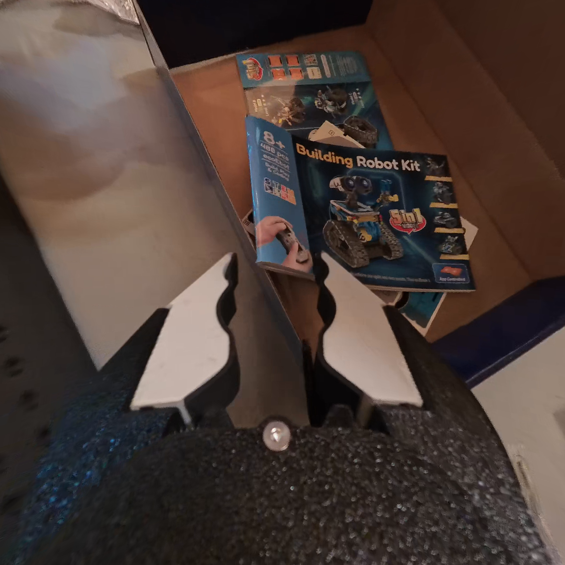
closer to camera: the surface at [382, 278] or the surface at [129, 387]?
the surface at [129, 387]
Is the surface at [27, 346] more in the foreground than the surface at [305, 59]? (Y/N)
Y
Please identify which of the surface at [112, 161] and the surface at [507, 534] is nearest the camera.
the surface at [507, 534]
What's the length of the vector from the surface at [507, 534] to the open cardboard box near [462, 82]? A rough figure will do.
0.28 metres
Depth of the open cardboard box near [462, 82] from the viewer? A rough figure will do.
0.20 metres
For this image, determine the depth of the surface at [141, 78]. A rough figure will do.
0.21 metres
